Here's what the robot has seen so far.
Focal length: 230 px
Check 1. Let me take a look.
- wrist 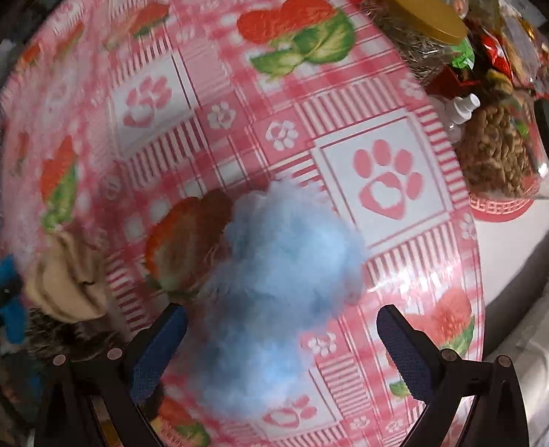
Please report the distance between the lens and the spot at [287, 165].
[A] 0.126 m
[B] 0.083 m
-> [A]
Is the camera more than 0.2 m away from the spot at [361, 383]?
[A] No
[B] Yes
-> [A]
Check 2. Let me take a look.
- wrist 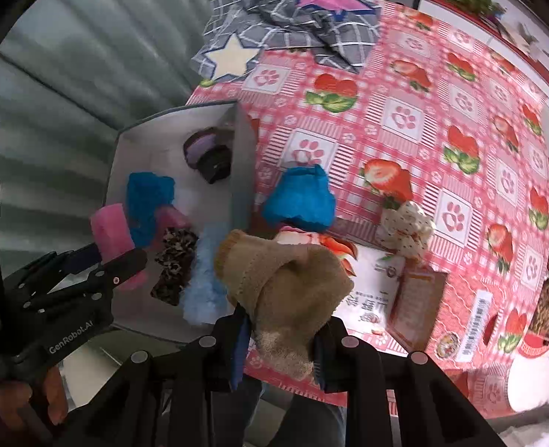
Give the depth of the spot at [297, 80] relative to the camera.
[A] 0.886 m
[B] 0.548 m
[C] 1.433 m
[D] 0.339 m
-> [D]
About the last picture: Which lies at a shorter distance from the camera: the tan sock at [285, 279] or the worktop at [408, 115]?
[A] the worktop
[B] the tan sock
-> [B]
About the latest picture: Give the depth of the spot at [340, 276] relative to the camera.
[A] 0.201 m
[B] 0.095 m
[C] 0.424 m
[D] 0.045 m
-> [B]
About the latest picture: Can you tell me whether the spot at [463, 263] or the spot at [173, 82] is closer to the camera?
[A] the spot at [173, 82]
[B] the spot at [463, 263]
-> [B]
